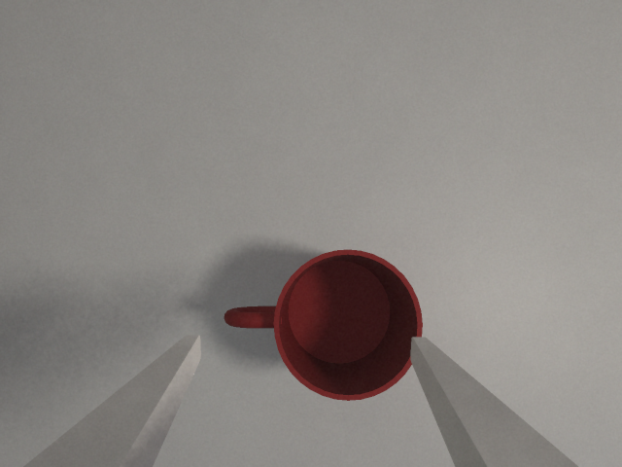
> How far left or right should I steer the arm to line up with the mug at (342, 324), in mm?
Right: 27 millimetres.
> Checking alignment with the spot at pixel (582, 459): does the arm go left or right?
Right.
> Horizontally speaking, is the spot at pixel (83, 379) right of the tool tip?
No.
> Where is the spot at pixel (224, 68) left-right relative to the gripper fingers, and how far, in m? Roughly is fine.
Left: 0.07 metres.
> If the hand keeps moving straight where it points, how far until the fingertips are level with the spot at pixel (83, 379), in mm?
174 millimetres.
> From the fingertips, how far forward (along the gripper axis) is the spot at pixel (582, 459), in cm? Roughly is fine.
15 centimetres.
